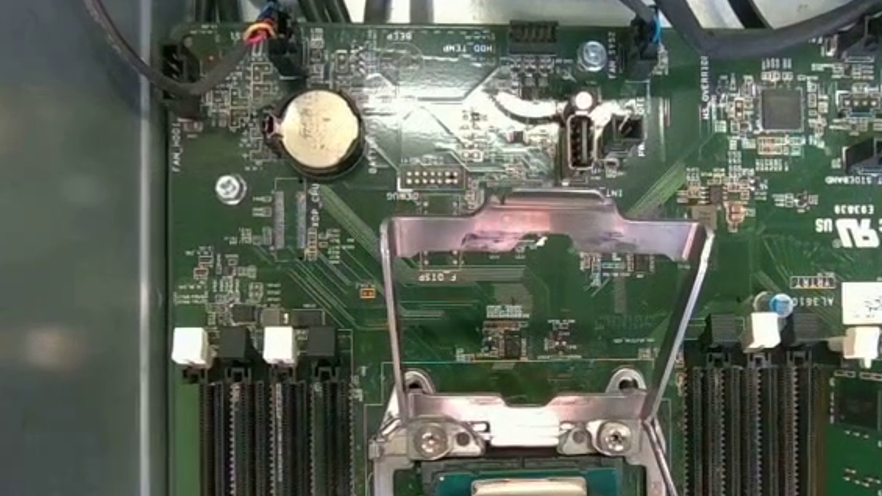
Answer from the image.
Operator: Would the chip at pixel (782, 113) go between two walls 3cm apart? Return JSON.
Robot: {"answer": true}
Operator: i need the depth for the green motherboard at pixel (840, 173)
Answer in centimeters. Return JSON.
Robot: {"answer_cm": 16.7}
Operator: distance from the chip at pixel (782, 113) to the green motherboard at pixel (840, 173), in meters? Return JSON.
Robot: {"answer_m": 0.023}
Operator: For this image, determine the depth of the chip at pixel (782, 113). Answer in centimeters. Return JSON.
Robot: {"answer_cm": 16.7}
